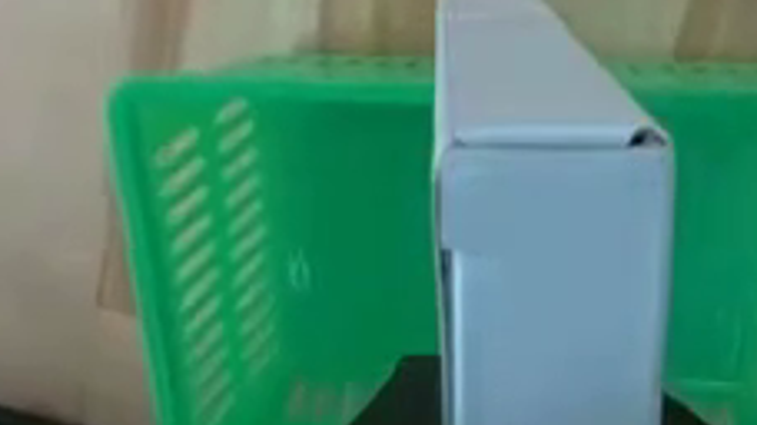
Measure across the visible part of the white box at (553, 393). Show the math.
Physical span ≈ 1.4 cm
Endpoints: (446, 393), (659, 393)
Apparent span = 659 − 446 = 213 px
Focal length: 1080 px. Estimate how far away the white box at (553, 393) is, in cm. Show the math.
Distance = focal length × physical span / apparent span = 1080 × 1.4 / 213 = 7.1 cm
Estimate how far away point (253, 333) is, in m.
0.277
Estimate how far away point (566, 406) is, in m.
0.072
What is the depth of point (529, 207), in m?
0.069
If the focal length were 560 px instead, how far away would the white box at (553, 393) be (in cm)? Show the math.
Distance = focal length × physical span / apparent span = 560 × 1.4 / 213 = 3.7 cm
